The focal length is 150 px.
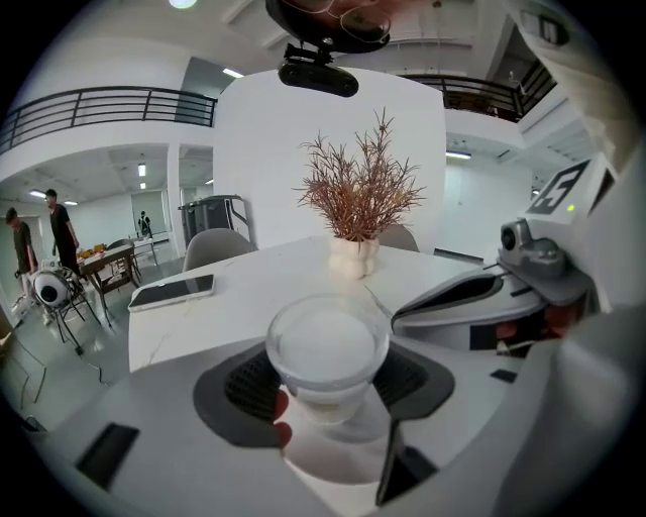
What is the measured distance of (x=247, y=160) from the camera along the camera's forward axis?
1.966 meters

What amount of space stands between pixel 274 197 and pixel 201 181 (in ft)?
21.330

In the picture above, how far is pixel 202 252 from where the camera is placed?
54.9 centimetres

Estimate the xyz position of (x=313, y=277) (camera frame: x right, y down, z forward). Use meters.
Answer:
(-0.024, 0.040, 0.311)

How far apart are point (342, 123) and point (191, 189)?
311.82 inches

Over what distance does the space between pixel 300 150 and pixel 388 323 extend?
1899mm

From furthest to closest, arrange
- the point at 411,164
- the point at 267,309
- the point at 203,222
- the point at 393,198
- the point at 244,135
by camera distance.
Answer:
1. the point at 244,135
2. the point at 203,222
3. the point at 411,164
4. the point at 393,198
5. the point at 267,309

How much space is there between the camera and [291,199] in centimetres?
176.7

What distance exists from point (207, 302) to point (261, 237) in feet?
7.257

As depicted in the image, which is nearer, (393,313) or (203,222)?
(393,313)

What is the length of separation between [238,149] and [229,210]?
3.847 feet

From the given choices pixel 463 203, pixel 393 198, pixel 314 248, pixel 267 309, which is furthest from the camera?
pixel 463 203

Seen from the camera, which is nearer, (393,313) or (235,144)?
(393,313)

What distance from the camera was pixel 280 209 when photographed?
1.899 metres

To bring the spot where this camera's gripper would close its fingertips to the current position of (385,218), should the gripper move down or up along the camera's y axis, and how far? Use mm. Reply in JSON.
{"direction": "up", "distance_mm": 124}

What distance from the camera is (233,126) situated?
195.2cm

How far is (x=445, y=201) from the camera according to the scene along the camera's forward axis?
9.323ft

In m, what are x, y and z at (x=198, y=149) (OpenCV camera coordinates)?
(-2.868, -2.450, 2.420)

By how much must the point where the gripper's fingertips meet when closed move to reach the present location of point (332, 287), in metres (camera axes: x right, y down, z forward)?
(0.006, 0.001, 0.166)

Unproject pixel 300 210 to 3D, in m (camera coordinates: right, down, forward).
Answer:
(-0.293, -0.561, 1.747)

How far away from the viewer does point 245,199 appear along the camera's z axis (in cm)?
220.8

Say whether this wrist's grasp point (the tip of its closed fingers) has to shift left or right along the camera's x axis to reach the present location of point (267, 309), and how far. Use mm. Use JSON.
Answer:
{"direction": "left", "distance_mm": 90}

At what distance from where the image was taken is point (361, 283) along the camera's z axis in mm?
295

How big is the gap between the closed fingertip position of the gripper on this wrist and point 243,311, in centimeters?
15.4

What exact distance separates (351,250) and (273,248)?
1.026ft

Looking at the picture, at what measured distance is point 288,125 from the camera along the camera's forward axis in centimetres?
148.5
